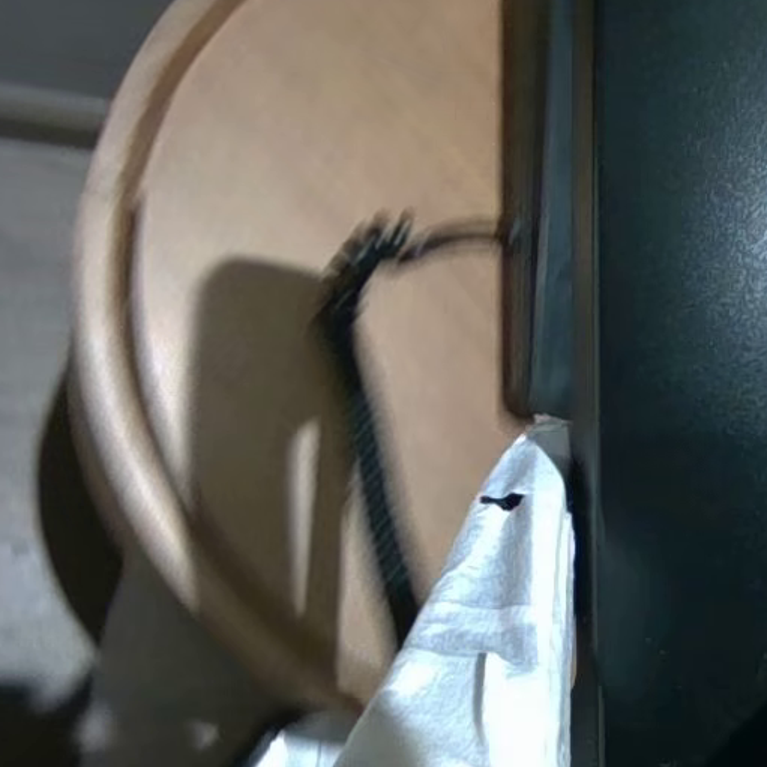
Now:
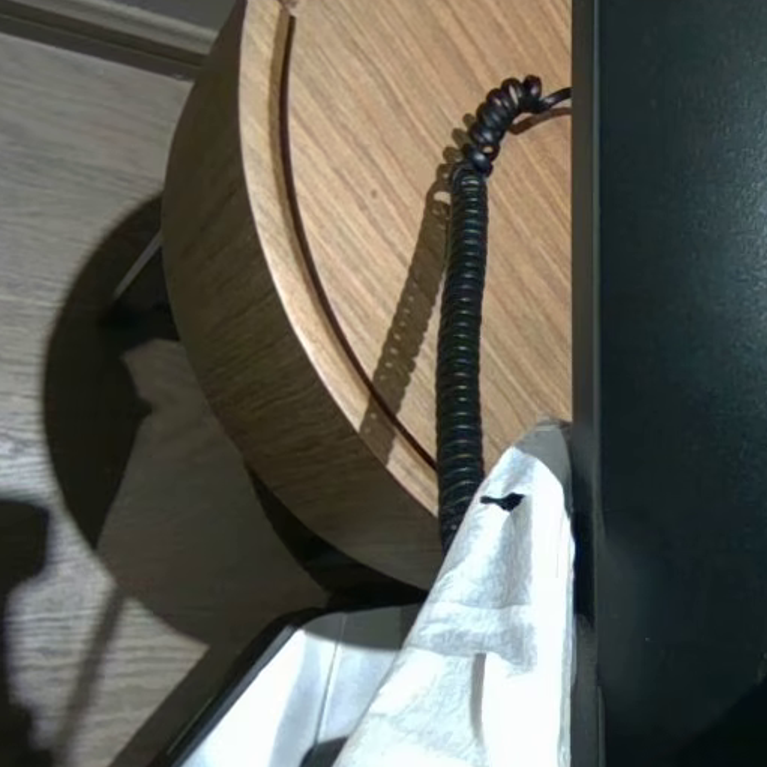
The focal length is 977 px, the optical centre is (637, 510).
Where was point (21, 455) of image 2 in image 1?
[21, 558]
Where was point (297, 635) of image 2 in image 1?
[282, 736]
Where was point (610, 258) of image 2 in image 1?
on the gripper
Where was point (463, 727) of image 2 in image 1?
on the gripper
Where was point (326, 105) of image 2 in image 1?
[190, 275]
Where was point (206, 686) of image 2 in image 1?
out of view
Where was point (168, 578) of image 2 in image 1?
[175, 664]
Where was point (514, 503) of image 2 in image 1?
on the gripper
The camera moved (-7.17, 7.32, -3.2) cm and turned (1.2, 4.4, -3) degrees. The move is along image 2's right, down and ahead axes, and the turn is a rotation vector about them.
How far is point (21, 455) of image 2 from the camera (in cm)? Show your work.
In image 1: (21, 558)
Lens distortion: too large to triangulate
Estimated depth ≈ 82.0 cm
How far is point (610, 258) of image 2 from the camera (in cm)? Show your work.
In image 1: it moves with the camera, so can't triangulate
Estimated depth ≈ 9.1 cm
